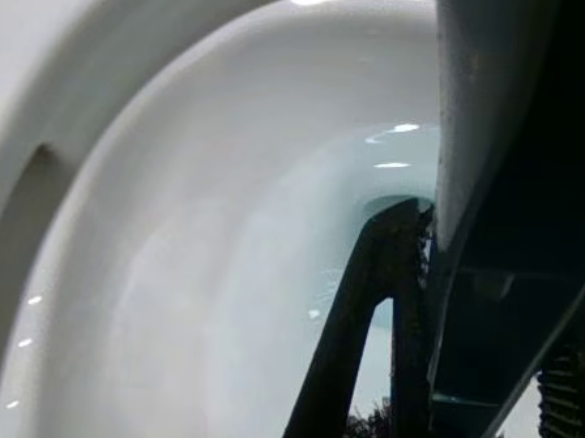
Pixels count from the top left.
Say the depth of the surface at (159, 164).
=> Looks like 40.3 centimetres.
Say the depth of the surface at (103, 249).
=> Looks like 39.4 centimetres.
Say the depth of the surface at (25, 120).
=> Looks like 32.9 centimetres.
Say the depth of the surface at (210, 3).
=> Looks like 37.2 centimetres.
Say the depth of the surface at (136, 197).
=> Looks like 40.1 centimetres.
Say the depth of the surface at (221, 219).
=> Looks like 43.6 centimetres.
